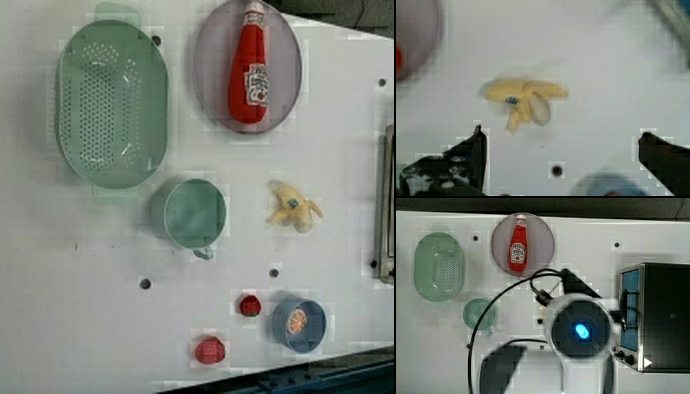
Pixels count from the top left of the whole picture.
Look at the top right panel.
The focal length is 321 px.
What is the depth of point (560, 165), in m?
0.503
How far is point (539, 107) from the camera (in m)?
0.496
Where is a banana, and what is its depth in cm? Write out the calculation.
Pixel: (525, 98)
Endpoints: (525, 78), (525, 121)
Apparent span = 121 − 78 = 43 px
Physical span ≈ 6.7 cm
Depth = focal length × physical span ÷ apparent span = 321 × 6.7 ÷ 43 = 50.0 cm
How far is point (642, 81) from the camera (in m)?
0.513
